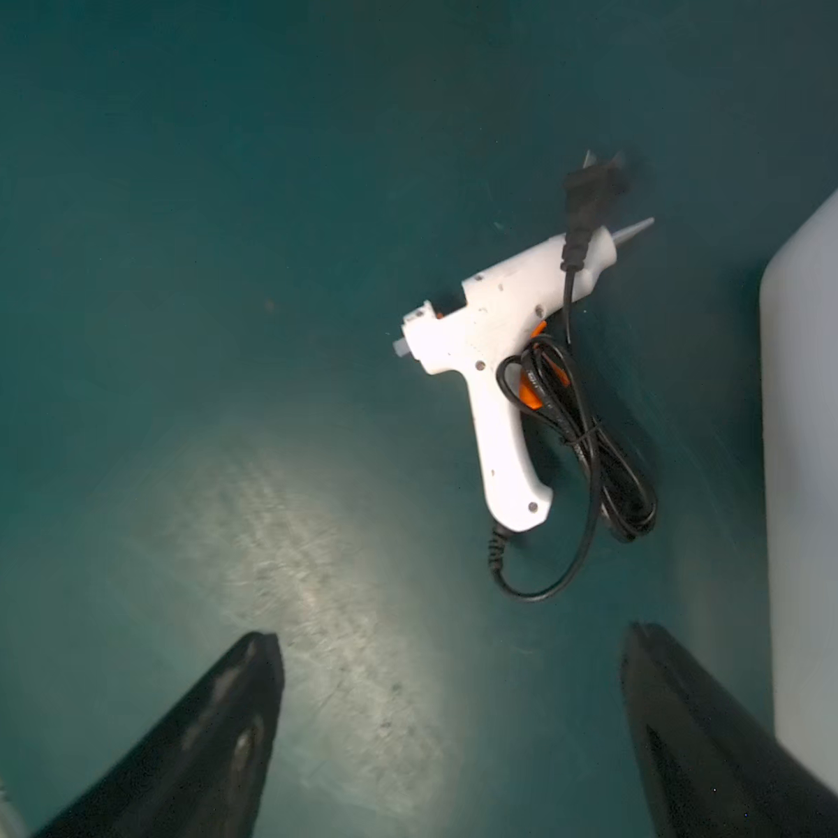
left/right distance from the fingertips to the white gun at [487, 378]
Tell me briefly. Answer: Should be 18 mm right.
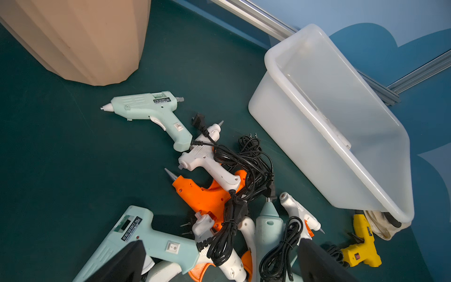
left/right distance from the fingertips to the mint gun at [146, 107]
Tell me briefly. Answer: Should be 118 mm left.
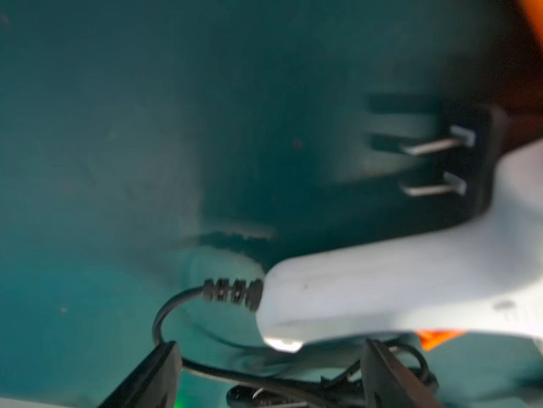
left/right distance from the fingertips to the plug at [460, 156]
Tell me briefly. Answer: Should be 52 mm right.
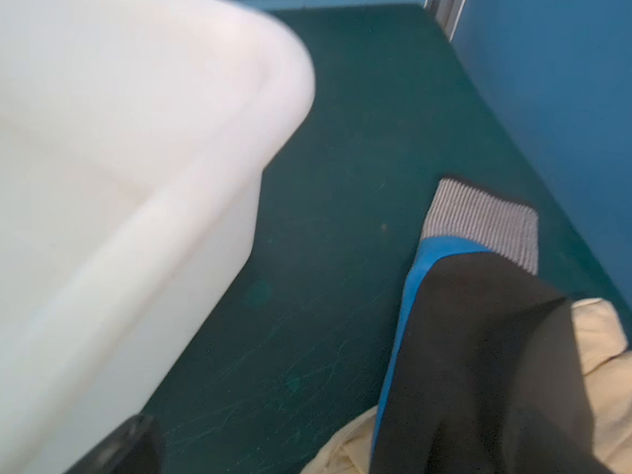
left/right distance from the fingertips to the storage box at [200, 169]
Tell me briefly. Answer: Should be 42 mm left.
